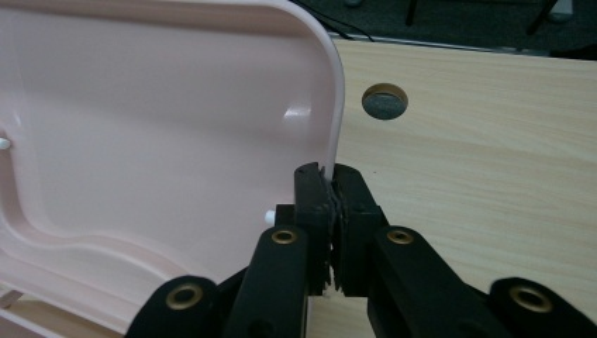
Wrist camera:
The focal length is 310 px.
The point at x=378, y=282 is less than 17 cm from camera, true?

Yes

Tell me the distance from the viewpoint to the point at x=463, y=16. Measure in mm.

1150 mm

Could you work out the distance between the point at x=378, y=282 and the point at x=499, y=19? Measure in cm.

139.9 cm

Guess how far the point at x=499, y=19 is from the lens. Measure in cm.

112.0 cm

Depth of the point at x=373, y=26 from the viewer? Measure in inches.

47.2 in

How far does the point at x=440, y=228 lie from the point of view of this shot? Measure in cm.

27.5 cm

